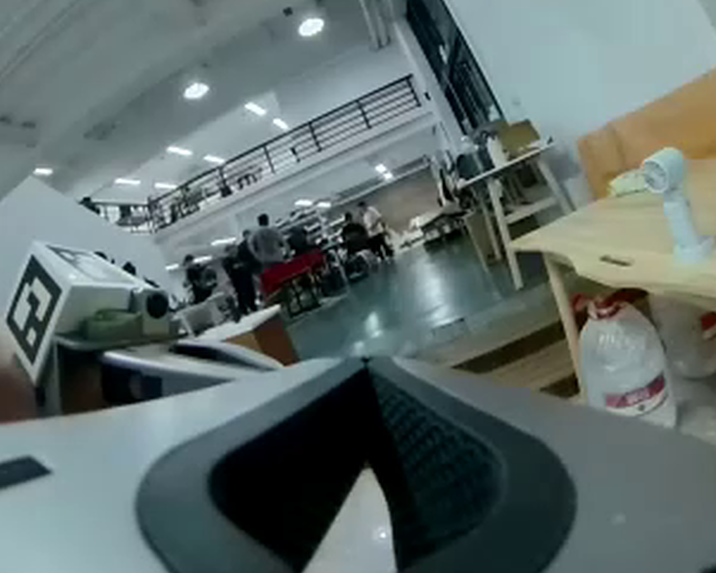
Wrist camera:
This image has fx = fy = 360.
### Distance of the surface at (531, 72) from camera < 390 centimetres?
Yep

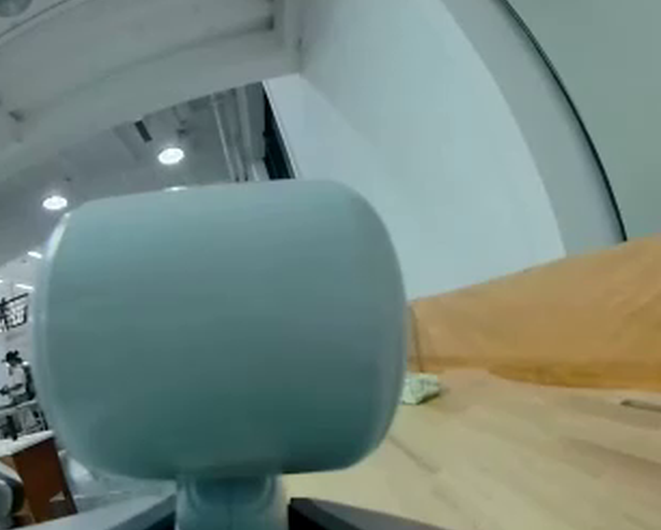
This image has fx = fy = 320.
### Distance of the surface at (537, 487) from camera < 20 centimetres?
Nope

